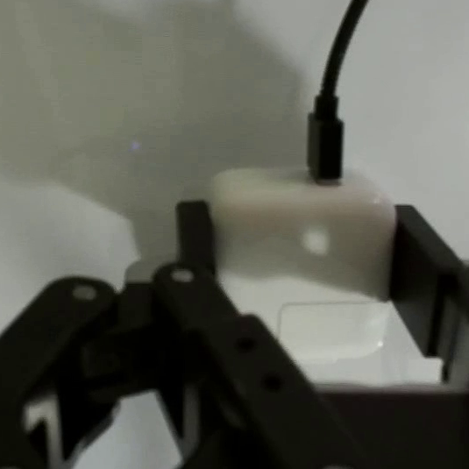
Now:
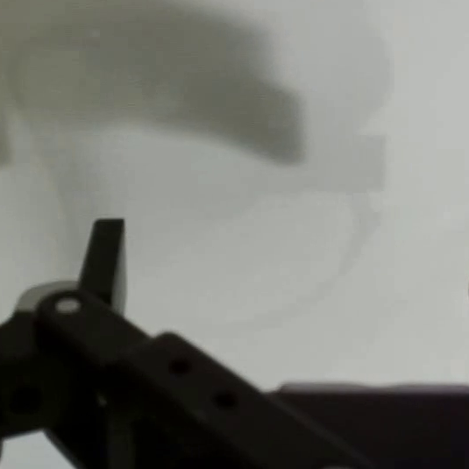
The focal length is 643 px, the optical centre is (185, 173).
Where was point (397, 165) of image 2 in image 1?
out of view
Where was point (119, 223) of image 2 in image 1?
on the gripper
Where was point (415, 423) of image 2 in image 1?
on the gripper
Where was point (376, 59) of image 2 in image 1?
out of view
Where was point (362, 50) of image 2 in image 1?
out of view
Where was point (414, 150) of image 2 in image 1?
out of view
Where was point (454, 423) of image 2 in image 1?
on the gripper
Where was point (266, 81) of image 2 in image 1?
out of view
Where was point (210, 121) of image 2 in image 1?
out of view
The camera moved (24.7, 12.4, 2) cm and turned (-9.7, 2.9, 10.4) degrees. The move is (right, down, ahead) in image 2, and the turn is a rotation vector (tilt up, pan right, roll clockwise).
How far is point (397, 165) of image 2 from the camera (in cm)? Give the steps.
Match in image 1: out of view, so can't triangulate
Estimated depth ≈ 21.4 cm
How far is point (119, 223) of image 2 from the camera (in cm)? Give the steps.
Match in image 1: it moves with the camera, so can't triangulate
Estimated depth ≈ 15.4 cm
